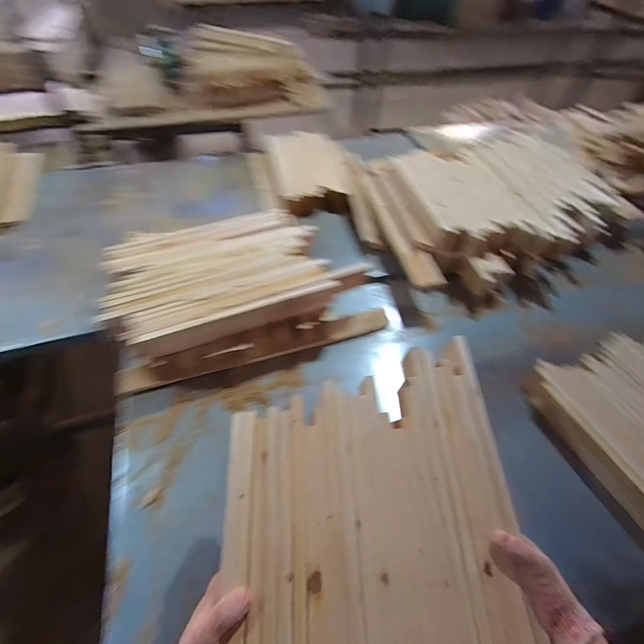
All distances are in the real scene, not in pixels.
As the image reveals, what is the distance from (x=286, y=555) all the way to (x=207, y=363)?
0.499 metres

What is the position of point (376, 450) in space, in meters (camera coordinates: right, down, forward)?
(0.087, 0.208, 0.513)

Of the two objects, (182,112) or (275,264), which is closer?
(275,264)

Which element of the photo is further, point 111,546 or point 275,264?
point 275,264

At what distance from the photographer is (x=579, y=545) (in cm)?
75.0

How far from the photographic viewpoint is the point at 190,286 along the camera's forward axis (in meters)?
0.809

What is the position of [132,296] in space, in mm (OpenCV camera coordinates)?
(-454, -60, 762)

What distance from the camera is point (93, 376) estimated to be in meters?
1.332

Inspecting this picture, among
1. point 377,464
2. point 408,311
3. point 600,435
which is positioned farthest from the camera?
point 408,311

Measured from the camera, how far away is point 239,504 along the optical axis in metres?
0.460

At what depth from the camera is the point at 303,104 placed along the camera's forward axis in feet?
5.737

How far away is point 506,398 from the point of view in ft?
2.911

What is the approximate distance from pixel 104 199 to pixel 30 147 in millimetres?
1203

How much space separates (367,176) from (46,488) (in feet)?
5.378

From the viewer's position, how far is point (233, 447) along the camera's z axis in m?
0.494

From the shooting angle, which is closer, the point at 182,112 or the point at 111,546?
the point at 111,546

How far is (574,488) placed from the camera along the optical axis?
76.2cm

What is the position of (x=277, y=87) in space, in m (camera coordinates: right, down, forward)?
(-0.244, -1.273, 1.729)

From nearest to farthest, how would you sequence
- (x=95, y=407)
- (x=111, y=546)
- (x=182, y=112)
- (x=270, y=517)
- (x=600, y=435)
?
(x=270, y=517)
(x=111, y=546)
(x=600, y=435)
(x=95, y=407)
(x=182, y=112)

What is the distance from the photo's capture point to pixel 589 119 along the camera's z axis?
6.753 ft

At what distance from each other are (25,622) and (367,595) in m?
1.342

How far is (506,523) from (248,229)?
88.7cm

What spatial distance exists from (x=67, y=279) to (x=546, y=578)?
1.534 metres
